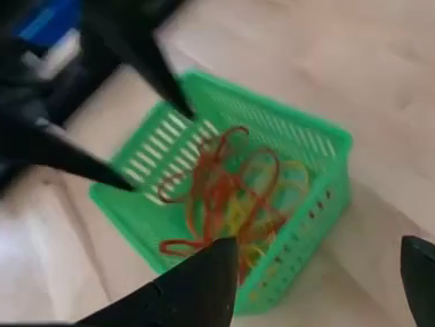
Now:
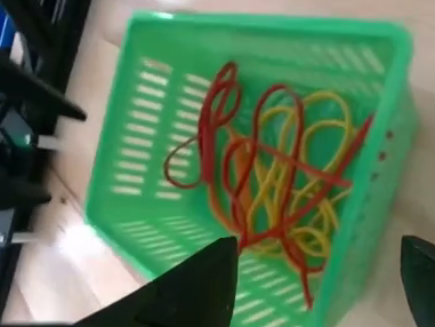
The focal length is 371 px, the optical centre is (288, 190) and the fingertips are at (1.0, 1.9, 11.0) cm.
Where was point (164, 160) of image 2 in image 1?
[159, 181]
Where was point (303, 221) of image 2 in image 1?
[253, 243]
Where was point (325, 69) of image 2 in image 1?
[303, 147]
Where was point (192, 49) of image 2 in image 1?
[216, 106]
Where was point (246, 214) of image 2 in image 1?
[213, 228]
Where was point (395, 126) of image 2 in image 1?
[333, 191]
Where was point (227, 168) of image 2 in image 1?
[211, 193]
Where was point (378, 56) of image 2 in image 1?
[333, 147]
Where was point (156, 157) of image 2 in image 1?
[154, 176]
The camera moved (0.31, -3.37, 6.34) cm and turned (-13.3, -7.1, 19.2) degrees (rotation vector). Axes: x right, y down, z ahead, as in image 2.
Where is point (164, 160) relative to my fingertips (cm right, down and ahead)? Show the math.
Match in image 1: (159, 181)
Lens distortion: small
With the camera's turn undone = (159, 181) rotated by (13.3, 7.1, -19.2) degrees = (196, 132)
Shift in x = 196 - 164 = 32 px
Pixels from centre = 196 - 288 = -92 px
Depth = (focal length * move right - pixels from centre * move ahead) / shift = (371 * 0.31 - (-92) * 6.34) / 32 = (115.01 - (-583.28)) / 32 = 698.29 / 32 = 21.8 cm
Right of the camera = (x - centre x) * depth / focal length = (164 - 288) * 21.8 / 371 = -7.3 cm
Down from the camera = (y - centre y) * depth / focal length = (160 - 190) * 21.8 / 371 = -1.8 cm
Offset = (right, down, depth) - fingertips = (-7.3, -1.8, 21.8) - (1.0, 1.9, 11.0) = (-8.3, -3.7, 10.8) cm
Between the fingers? no
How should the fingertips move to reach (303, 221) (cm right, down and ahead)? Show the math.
Match in image 1: (253, 243)
Lens distortion: small
With the camera's turn undone = (253, 243) rotated by (13.3, 7.1, -19.2) degrees = (303, 159)
Shift in y = 159 - 221 = -62 px
Pixels from centre = 159 - 190 = -31 px
Depth = (focal length * move down - pixels from centre * move ahead) / shift = (371 * (-3.37) - (-31) * 6.34) / (-62) = (-1250.27 - (-196.54)) / (-62) = -1053.73 / (-62) = 17.0 cm
Right of the camera = (x - centre x) * depth / focal length = (303 - 288) * 17.0 / 371 = 0.7 cm
Down from the camera = (y - centre y) * depth / focal length = (221 - 190) * 17.0 / 371 = 1.4 cm
Offset = (right, down, depth) - fingertips = (0.7, 1.4, 17.0) - (1.0, 1.9, 11.0) = (-0.3, -0.5, 6.0) cm
Between the fingers? no
